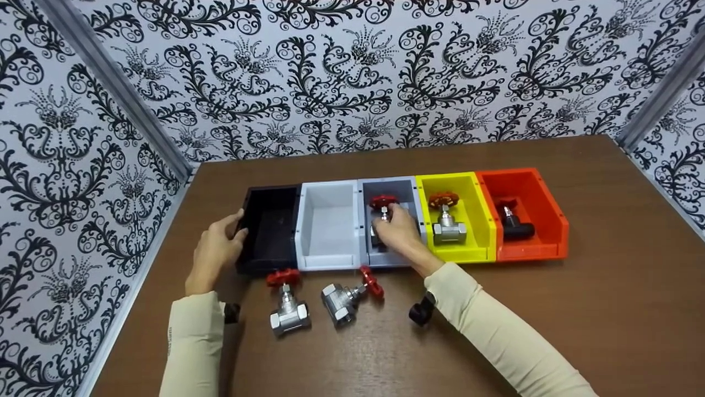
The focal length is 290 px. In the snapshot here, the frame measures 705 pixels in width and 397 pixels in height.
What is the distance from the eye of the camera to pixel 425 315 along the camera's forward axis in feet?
1.430

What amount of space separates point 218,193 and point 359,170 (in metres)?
0.381

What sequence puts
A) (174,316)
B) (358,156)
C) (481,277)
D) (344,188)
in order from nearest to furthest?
(174,316), (481,277), (344,188), (358,156)

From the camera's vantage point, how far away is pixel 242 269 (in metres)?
0.557

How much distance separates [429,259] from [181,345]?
373 millimetres

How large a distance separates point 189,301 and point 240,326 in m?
0.131

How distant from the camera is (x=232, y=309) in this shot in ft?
1.616

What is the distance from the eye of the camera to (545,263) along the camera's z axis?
0.543 meters

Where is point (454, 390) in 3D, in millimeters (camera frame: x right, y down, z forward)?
(153, 285, 422)

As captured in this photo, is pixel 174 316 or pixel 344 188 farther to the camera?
pixel 344 188

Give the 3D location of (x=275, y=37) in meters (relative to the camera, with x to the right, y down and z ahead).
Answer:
(-0.144, -0.301, 0.547)

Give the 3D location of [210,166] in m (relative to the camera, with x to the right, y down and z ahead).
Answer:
(-0.397, -0.082, 0.812)

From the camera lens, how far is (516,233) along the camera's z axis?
559 mm

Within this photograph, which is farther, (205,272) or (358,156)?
(358,156)

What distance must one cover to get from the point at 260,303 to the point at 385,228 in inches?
10.88

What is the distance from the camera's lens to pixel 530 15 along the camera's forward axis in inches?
20.34

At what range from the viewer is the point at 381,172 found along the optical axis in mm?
795

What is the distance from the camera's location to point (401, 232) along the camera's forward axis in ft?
1.577

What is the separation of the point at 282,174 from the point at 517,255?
588 millimetres

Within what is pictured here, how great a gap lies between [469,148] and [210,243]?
0.665 meters

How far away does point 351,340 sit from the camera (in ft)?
1.603

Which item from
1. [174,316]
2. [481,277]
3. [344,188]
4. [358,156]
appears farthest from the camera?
[358,156]

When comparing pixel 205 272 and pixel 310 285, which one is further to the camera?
pixel 310 285
